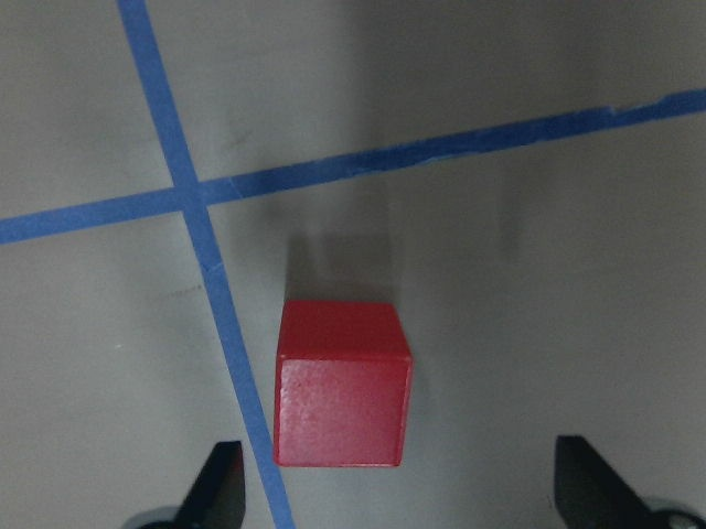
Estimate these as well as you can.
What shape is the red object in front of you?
A cube-like box shape

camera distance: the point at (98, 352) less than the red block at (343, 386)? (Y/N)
N

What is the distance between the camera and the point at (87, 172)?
202 millimeters

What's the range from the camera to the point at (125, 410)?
237 millimeters

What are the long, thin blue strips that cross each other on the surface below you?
They look like strips of blue tape stuck to the surface.

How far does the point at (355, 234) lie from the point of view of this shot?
218 millimeters

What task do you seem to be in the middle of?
Reaching down to pick up a red block

